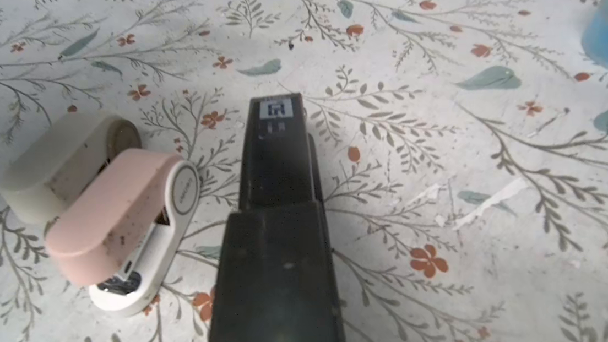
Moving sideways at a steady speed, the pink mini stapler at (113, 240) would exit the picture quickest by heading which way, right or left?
left
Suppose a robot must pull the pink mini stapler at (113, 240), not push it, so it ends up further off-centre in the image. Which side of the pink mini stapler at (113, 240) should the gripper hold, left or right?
left
